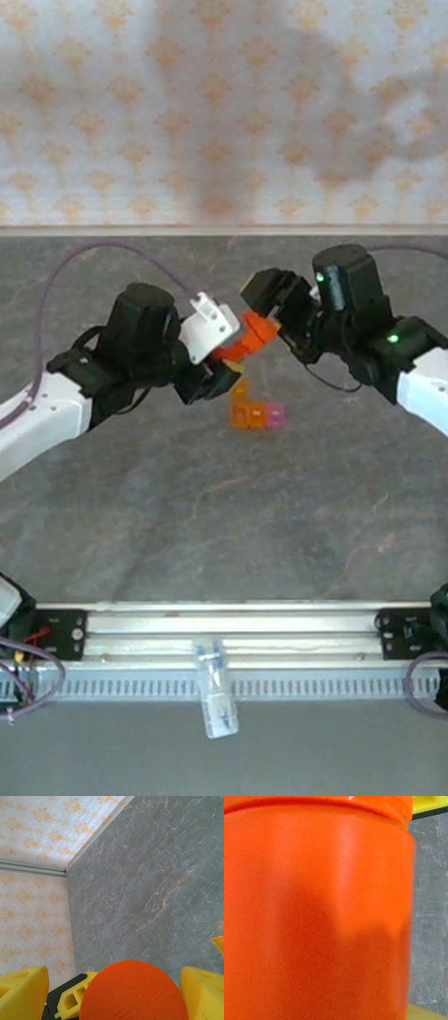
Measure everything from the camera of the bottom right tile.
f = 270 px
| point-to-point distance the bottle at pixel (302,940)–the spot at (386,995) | 0.022m |
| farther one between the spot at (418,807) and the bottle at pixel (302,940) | The spot at (418,807) |
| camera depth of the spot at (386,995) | 0.058m |
